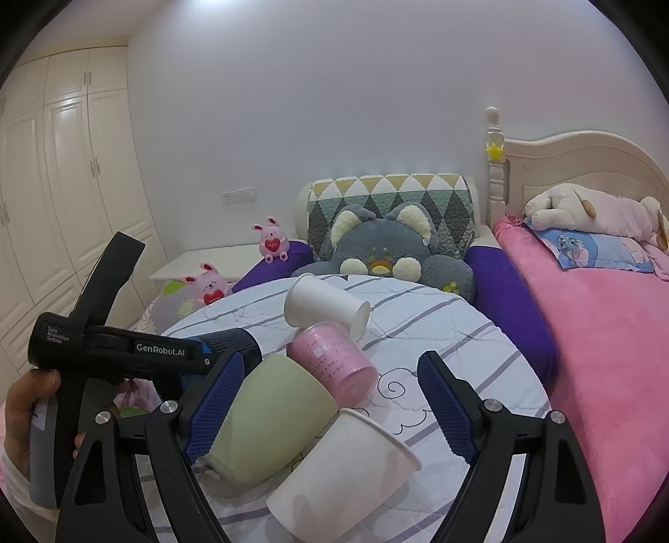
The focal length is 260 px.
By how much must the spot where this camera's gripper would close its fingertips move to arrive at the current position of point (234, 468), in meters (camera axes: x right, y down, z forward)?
(-0.067, 0.088, 0.006)

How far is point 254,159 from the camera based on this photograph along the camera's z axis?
3.879ft

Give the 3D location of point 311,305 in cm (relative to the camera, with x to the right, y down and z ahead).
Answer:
(-2.1, 2.2, 29.1)

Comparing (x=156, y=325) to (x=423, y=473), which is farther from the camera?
(x=156, y=325)

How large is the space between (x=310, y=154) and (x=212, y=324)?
0.98 metres

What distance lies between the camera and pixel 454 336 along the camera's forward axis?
27.5cm

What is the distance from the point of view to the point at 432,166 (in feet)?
3.12

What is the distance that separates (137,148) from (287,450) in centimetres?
219.0

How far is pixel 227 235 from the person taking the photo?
150.8cm

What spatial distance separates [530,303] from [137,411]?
0.75 metres

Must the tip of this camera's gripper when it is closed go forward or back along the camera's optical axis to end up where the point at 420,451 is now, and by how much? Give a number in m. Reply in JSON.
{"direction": "forward", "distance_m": 0.039}

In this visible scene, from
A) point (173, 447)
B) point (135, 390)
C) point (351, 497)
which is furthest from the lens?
point (135, 390)

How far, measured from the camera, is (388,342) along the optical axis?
28.9cm

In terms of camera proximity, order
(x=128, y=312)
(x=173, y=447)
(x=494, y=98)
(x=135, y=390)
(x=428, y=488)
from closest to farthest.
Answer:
(x=173, y=447) → (x=428, y=488) → (x=135, y=390) → (x=494, y=98) → (x=128, y=312)

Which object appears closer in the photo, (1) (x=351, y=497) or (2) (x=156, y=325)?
(1) (x=351, y=497)

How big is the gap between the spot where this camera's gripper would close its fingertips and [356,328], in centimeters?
16.0

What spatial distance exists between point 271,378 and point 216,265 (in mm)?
1294

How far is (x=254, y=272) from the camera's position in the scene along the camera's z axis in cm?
86.3

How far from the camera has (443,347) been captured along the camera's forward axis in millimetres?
264

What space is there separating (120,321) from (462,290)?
205.2 cm

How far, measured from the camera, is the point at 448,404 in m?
0.08

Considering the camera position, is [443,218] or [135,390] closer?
[135,390]

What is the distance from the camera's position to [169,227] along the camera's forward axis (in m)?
1.64

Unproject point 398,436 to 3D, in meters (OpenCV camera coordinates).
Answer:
(0.057, 0.127, 0.186)

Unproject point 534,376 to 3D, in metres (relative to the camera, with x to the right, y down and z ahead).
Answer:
(0.216, 0.096, 0.198)

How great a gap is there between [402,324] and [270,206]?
1.18 meters

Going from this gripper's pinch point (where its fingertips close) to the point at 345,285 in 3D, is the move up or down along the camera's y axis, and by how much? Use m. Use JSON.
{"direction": "up", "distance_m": 0.036}
